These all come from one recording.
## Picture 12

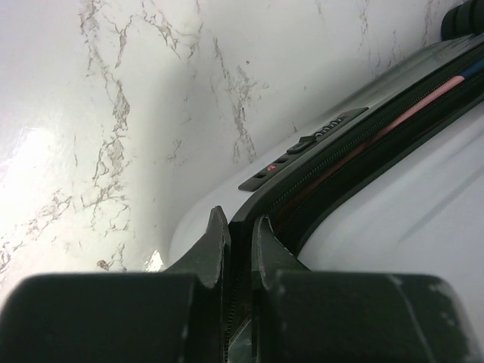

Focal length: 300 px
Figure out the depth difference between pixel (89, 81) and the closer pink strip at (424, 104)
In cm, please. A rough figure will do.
About 3 centimetres
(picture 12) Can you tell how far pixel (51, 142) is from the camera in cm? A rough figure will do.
About 20 centimetres
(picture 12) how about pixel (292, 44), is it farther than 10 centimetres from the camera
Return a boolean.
True
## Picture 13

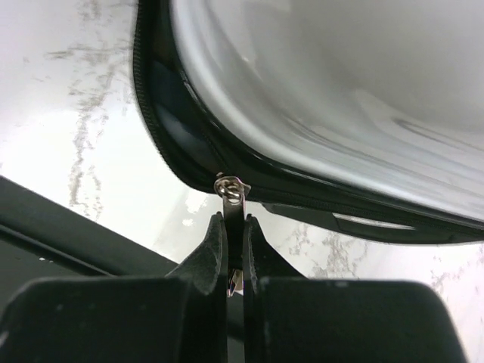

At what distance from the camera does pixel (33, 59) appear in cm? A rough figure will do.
About 21 centimetres
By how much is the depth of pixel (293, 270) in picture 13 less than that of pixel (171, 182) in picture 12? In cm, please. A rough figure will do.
16 centimetres
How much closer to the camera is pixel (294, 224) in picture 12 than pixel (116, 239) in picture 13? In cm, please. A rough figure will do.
9 centimetres
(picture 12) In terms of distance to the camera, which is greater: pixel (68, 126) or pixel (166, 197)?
Pixel (166, 197)
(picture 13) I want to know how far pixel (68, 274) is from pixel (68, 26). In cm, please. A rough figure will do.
About 19 centimetres
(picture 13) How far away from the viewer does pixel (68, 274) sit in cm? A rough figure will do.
About 23 centimetres
